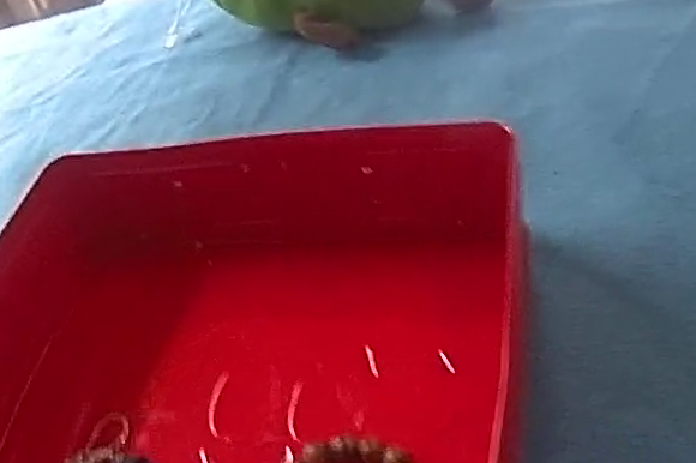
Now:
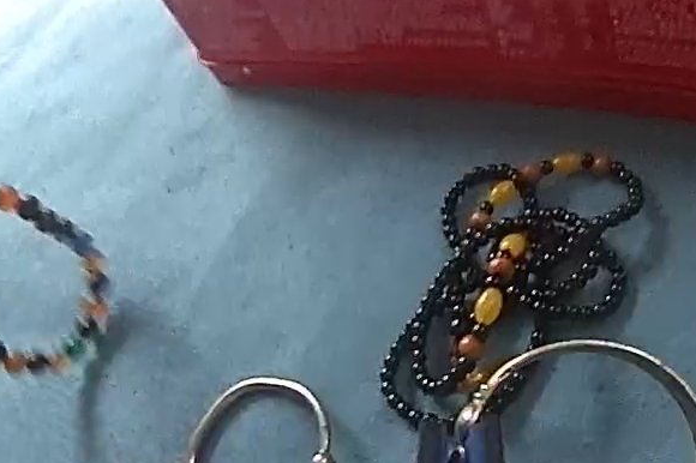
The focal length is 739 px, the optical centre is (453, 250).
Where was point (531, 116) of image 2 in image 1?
out of view
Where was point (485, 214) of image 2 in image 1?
out of view
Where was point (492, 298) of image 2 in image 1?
out of view
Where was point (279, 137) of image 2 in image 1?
out of view
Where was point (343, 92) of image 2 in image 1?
out of view
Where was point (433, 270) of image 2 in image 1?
out of view
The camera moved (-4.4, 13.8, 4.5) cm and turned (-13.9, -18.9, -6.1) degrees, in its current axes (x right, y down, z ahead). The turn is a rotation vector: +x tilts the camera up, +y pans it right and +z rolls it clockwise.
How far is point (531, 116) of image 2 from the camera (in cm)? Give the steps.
Match in image 1: out of view, so can't triangulate
Depth: about 22.1 cm
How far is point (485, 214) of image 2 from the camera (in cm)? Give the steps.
Match in image 1: out of view, so can't triangulate
Depth: about 19.7 cm
